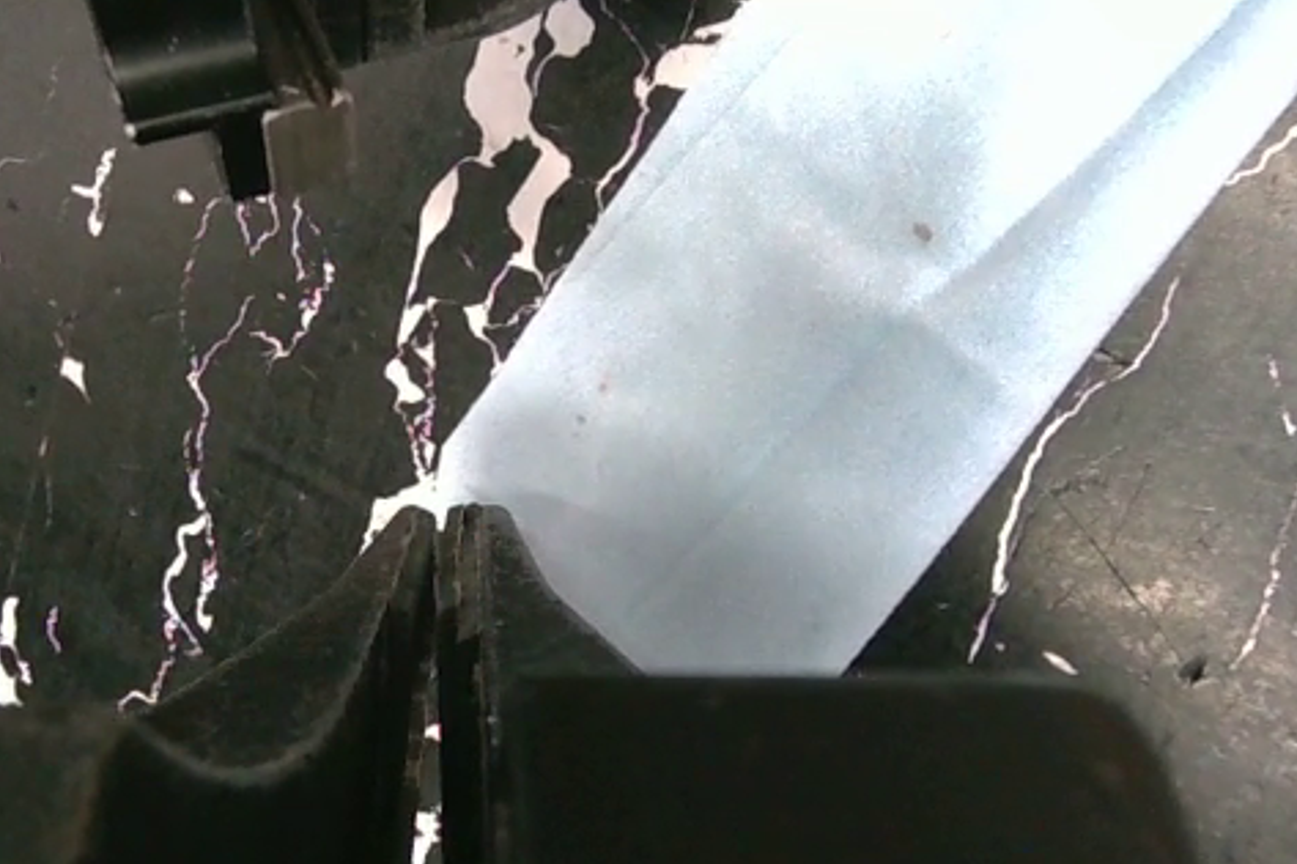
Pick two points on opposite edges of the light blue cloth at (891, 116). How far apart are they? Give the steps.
Physical size ≈ 6.0 cm
Endpoints: (750, 5), (1129, 304)
Size in pixels = √((1129 − 750)² + (304 − 5)²) = 483 px
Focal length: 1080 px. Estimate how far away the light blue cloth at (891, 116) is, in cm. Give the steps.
Depth = focal length × physical size / size in pixels = 1080 × 6.0 / 483 = 13.4 cm
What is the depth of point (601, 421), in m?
0.159
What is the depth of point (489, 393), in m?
0.165
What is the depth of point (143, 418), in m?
0.196
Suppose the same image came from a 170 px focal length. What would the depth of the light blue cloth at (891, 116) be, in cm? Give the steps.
Depth = focal length × physical size / size in pixels = 170 × 6.0 / 483 = 2.1 cm
